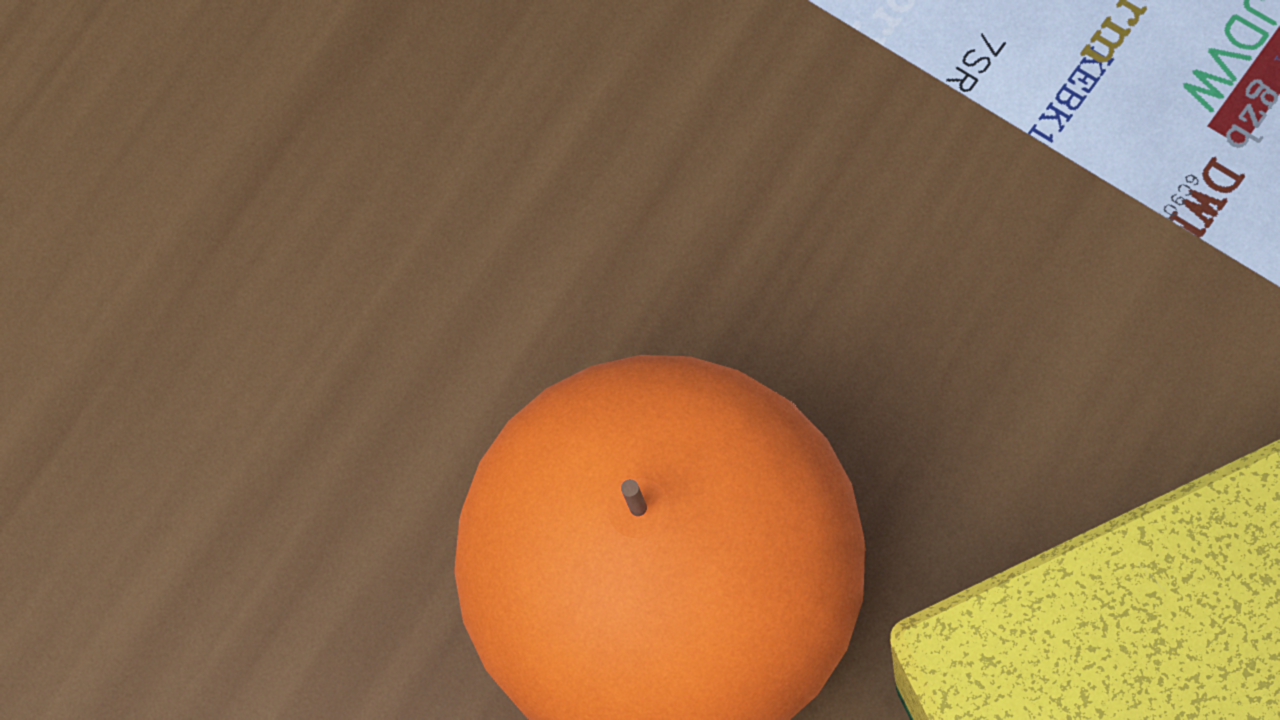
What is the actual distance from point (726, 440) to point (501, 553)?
36 mm

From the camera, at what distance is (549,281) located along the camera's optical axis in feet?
1.479

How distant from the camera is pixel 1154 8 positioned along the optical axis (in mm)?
454

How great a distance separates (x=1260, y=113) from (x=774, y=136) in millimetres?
82

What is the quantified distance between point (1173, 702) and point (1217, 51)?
126 mm

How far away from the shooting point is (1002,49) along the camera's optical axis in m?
0.455

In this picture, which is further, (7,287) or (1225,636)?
(7,287)

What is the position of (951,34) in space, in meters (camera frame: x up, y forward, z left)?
(0.056, 0.457, -0.054)

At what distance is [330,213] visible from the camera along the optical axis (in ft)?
1.508

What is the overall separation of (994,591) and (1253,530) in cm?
3.8

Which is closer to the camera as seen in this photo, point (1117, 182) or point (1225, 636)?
point (1225, 636)

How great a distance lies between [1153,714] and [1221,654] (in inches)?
0.52

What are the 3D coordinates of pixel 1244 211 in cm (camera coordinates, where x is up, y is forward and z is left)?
(2.5, 44.0, -10.0)

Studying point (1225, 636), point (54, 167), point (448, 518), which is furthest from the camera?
point (54, 167)

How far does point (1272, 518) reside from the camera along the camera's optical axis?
0.385 m

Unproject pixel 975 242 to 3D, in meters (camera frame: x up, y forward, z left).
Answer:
(0.020, 0.444, -0.056)

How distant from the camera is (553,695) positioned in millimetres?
383

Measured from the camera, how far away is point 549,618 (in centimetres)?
37.8

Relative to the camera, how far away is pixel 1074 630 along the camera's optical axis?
0.383m

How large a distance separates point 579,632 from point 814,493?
0.131 ft

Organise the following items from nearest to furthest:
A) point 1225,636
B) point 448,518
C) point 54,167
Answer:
point 1225,636
point 448,518
point 54,167

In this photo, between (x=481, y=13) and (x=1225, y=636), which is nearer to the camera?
(x=1225, y=636)

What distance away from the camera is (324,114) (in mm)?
466
